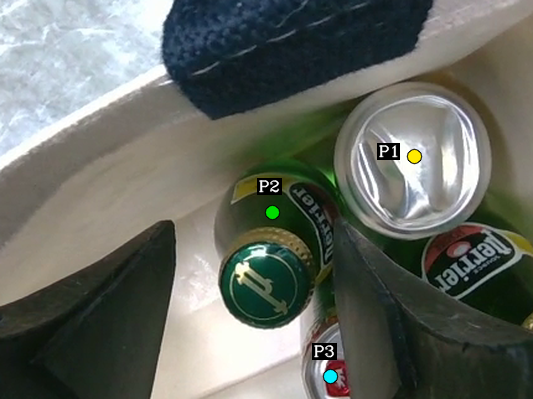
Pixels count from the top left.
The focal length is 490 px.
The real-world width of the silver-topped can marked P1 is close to 0.05 m.
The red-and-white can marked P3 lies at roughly 0.19 m from the camera.
